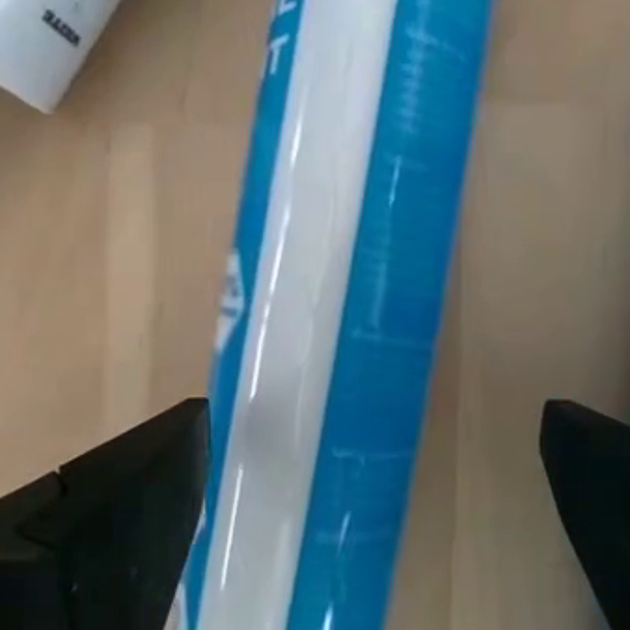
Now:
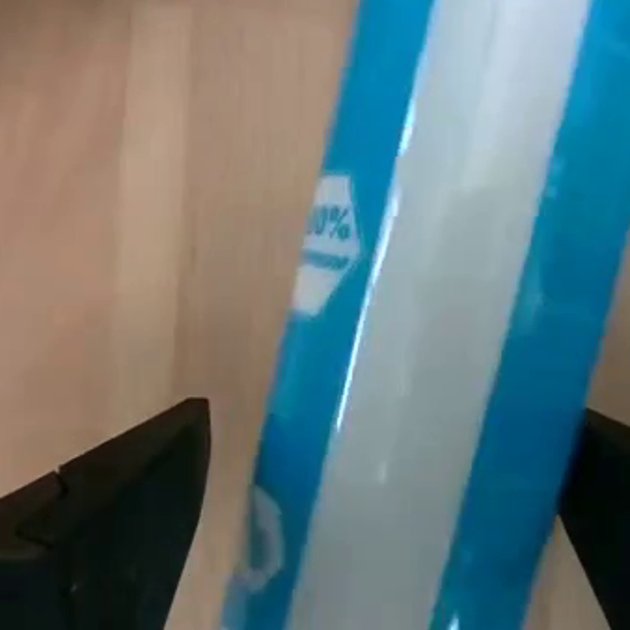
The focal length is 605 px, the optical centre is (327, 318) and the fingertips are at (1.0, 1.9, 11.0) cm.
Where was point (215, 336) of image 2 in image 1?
[176, 368]
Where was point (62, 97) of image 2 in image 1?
[62, 197]
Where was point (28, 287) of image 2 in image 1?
[40, 341]
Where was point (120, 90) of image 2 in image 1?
[103, 188]
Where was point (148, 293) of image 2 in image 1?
[128, 340]
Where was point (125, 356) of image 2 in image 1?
[112, 389]
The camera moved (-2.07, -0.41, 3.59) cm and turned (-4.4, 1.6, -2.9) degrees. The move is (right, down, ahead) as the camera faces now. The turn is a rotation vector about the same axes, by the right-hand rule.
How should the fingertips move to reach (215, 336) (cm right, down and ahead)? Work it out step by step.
In image 1: (176, 368)
Lens distortion: small
Without the rotation = (176, 368) rotated by (4.4, -1.6, 2.9) degrees = (157, 313)
Shift in x = 157 − 215 = -58 px
Pixels from centre = 157 − 327 = -170 px
Depth = (focal length × move right − pixels from centre × move ahead) / shift = (605 × (-2.07) − (-170) × 3.59) / (-58) = (-1252.35 − (-610.3)) / (-58) = -642.05 / (-58) = 11.1 cm
Right of the camera = (x − centre x) × depth / focal length = (215 − 327) × 11.1 / 605 = -2.1 cm
Down from the camera = (y − centre y) × depth / focal length = (336 − 318) × 11.1 / 605 = 0.3 cm
From the fingertips = (right, down, depth) − fingertips = (-2.1, 0.3, 11.1) − (1.0, 1.9, 11.0) = (-3.1, -1.6, 0.1) cm
If I closed now, would that point be between the fingertips? maybe
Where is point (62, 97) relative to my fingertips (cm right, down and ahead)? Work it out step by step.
In image 1: (62, 197)
Lens distortion: small
Without the rotation = (62, 197) rotated by (4.4, -1.6, 2.9) degrees = (44, 132)
Shift in y = 132 − 97 = 35 px
Pixels from centre = 132 − 318 = -186 px
Depth = (focal length × move down − pixels from centre × move ahead) / shift = (605 × (-0.41) − (-186) × 3.59) / 35 = (-248.05 − (-667.74)) / 35 = 419.69 / 35 = 12.0 cm
Right of the camera = (x − centre x) × depth / focal length = (62 − 327) × 12.0 / 605 = -5.3 cm
Down from the camera = (y − centre y) × depth / focal length = (97 − 318) × 12.0 / 605 = -4.4 cm
From the fingertips = (right, down, depth) − fingertips = (-5.3, -4.4, 12.0) − (1.0, 1.9, 11.0) = (-6.3, -6.3, 1.0) cm
If I closed now, would that point be between the fingertips? no
